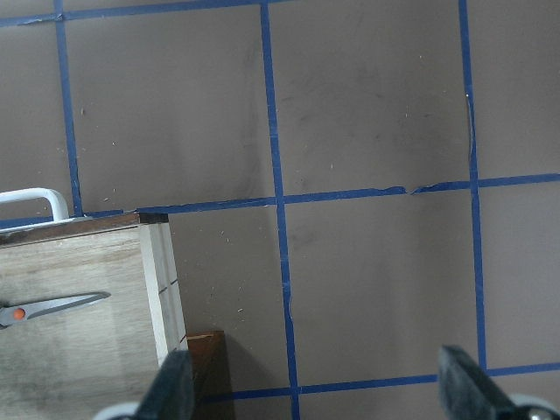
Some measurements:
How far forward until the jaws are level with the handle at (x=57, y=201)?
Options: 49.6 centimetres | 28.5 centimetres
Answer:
28.5 centimetres
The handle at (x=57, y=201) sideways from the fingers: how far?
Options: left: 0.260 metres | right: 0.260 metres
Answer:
left: 0.260 metres
